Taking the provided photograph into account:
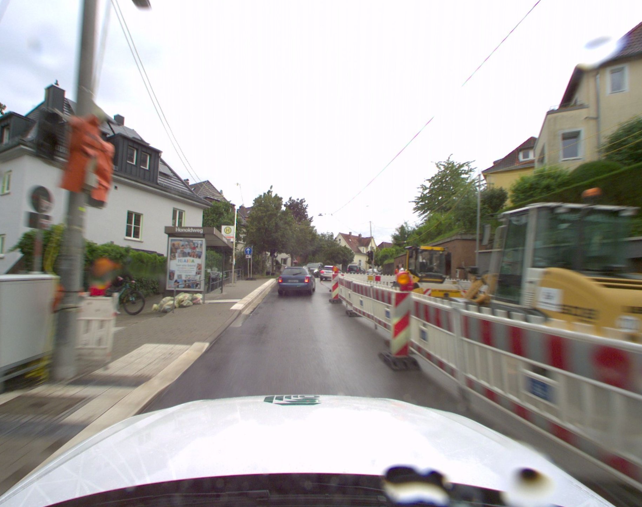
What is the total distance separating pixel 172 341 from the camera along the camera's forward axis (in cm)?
632

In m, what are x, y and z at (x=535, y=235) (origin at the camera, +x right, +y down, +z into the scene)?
(3.17, -0.26, 5.52)

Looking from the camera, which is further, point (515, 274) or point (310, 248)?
point (310, 248)

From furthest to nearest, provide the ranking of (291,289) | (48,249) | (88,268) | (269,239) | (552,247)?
(269,239) > (291,289) > (88,268) > (48,249) > (552,247)

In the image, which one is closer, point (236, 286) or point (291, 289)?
point (291, 289)

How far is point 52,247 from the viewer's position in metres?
8.37

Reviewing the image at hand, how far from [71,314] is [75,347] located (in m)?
0.45

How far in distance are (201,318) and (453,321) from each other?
274 inches

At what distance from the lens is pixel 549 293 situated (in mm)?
5098

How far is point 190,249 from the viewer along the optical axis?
38.9ft

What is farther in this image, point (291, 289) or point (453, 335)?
point (291, 289)

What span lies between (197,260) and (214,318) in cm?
362

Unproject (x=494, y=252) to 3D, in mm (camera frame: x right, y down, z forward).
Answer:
(2977, -3, 6333)

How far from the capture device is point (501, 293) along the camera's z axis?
6334 millimetres

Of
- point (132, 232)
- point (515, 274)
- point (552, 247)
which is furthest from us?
point (132, 232)

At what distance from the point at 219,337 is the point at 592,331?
6.14 metres

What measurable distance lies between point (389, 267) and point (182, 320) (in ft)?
95.0

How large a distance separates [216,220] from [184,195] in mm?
10205

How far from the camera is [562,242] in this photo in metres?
5.32

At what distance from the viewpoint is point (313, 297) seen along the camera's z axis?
15917 mm

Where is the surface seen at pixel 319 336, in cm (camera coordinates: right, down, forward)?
(-8, 177, 740)

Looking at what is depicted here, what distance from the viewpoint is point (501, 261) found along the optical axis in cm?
631

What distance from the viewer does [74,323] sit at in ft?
13.6
